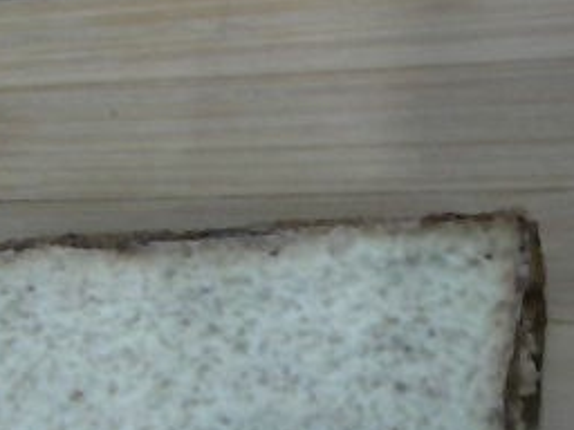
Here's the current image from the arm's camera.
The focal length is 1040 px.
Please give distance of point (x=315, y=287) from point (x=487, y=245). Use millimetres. That's roughly 28 mm.
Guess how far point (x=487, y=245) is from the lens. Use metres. It's about 0.155 m away.
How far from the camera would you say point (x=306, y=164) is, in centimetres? The depth is 19.3 cm.
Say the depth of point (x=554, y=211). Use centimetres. Approximately 17.6 cm.
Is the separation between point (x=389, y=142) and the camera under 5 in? no
